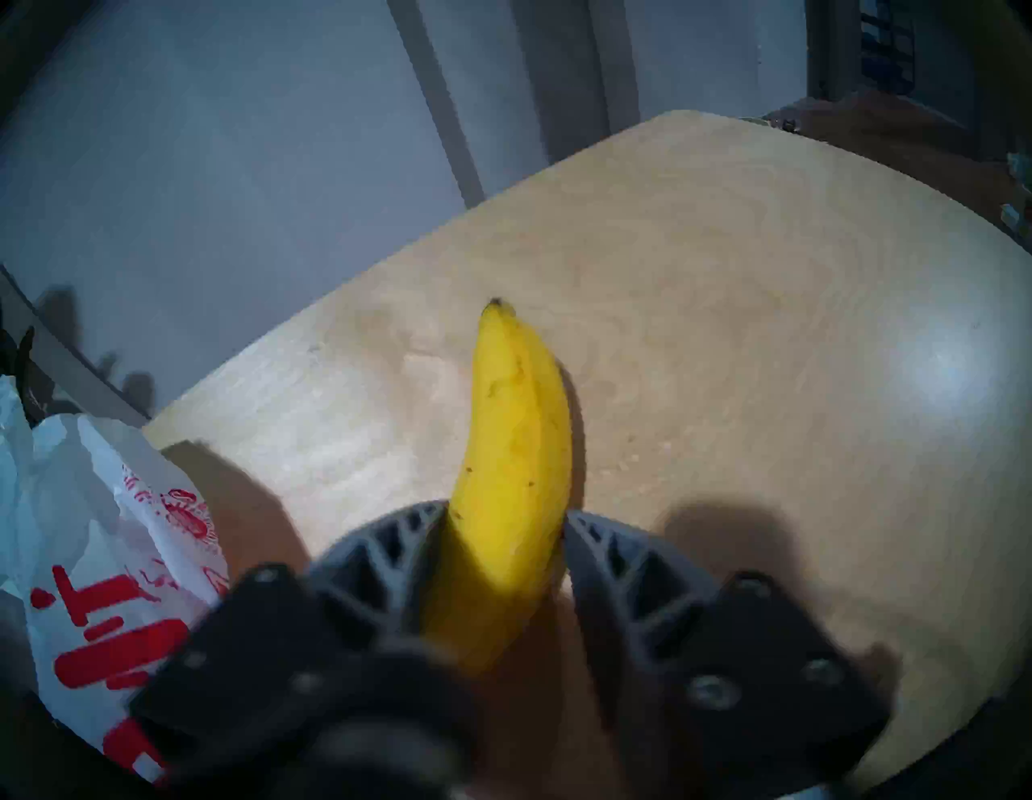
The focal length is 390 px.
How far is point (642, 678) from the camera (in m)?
0.06
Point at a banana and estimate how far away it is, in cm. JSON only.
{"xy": [503, 523], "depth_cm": 9.9}
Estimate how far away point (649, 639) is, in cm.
6.1
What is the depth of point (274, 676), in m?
0.05
